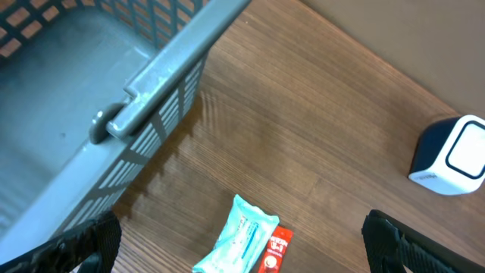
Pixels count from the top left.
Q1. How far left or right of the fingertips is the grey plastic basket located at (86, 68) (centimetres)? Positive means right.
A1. -23.2

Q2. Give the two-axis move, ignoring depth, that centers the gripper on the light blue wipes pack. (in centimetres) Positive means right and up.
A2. [1.1, -20.6]

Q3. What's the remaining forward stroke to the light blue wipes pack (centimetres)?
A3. 19.7

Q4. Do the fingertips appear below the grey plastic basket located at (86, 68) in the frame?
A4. yes

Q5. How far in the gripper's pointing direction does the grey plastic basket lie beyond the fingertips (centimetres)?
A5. 29.9

